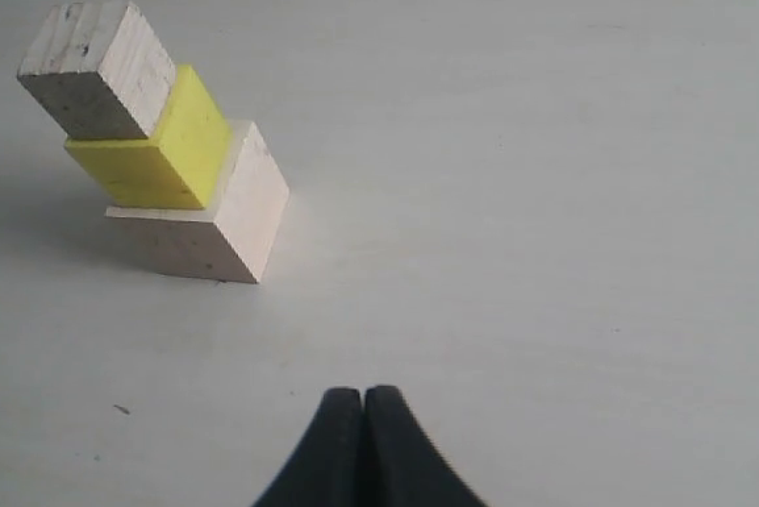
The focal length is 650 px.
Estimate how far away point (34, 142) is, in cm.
59.2
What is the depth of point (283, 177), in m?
0.501
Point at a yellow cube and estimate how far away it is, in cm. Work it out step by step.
Location: (167, 169)
Edges: (108, 191), (221, 117)
Apparent size = √((221 − 108)² + (191 − 117)²) = 135 px
Real size ≈ 8.2 cm
Depth = focal length × real size ÷ apparent size = 650 × 8.2 ÷ 135 = 39.5 cm
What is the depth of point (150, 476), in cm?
40.0
